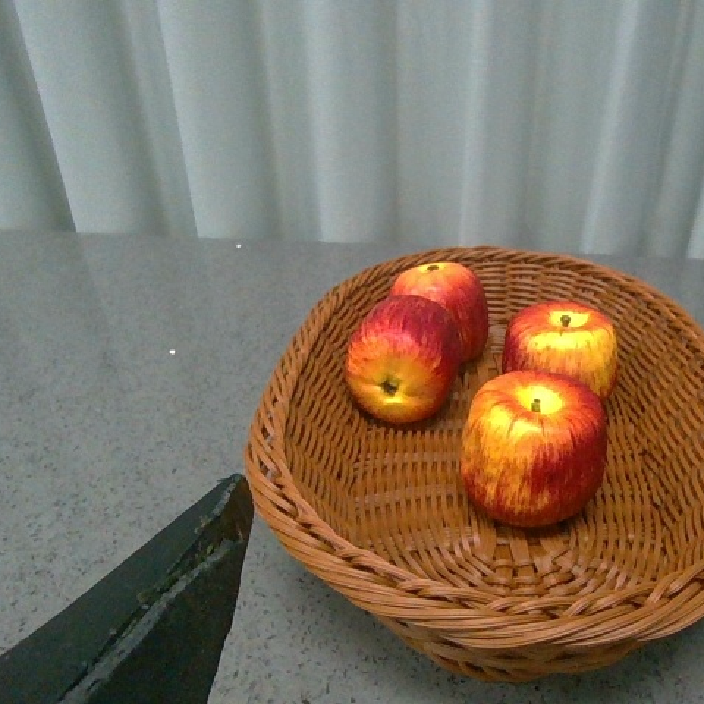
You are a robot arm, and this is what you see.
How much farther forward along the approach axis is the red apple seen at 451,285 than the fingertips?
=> 27.5 cm ahead.
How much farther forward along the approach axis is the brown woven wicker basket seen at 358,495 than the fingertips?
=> 14.6 cm ahead.
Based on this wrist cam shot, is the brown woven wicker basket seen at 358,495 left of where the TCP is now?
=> yes
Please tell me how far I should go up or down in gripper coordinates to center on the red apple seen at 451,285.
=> Move the gripper 7.8 cm down.
